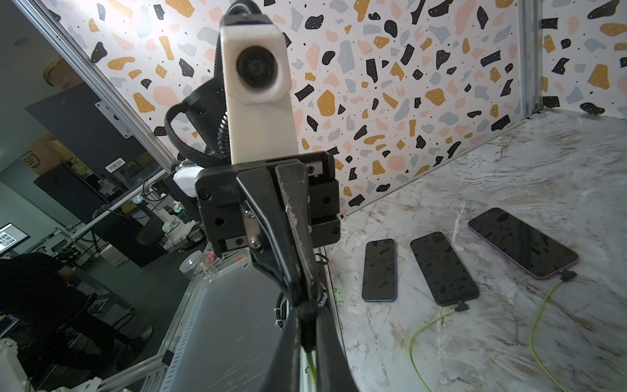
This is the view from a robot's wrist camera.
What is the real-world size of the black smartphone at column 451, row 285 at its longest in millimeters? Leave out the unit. 138
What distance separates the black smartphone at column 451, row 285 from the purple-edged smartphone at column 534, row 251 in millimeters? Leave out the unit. 140
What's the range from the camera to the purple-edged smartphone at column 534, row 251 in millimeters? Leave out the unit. 369
